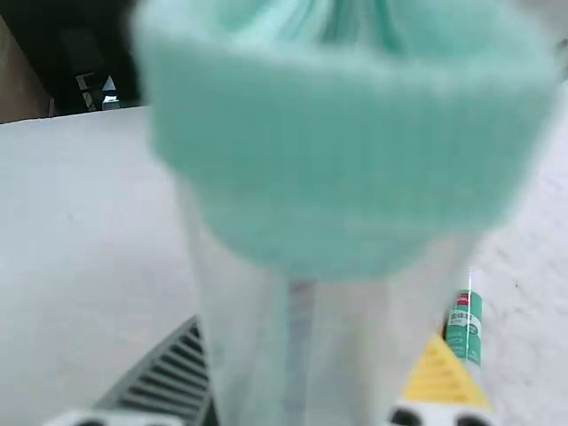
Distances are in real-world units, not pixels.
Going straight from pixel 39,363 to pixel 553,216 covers 37.2 centimeters.
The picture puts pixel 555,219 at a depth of 31.4 centimeters.
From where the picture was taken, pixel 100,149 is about 37.4 centimeters away.
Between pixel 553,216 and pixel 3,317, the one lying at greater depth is pixel 553,216.
